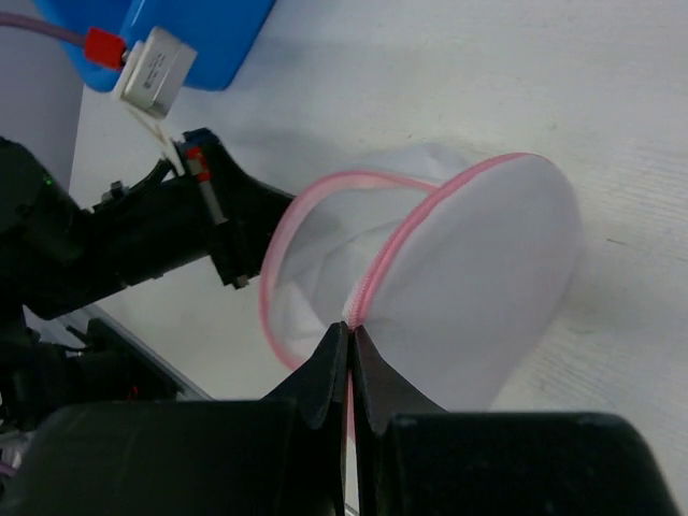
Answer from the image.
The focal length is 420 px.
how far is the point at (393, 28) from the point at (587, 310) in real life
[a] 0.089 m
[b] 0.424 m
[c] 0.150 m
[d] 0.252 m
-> d
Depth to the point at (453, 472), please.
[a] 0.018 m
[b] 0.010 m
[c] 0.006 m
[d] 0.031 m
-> d
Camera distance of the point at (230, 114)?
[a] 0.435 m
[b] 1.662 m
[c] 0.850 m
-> a
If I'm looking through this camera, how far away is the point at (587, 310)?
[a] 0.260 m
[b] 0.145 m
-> a
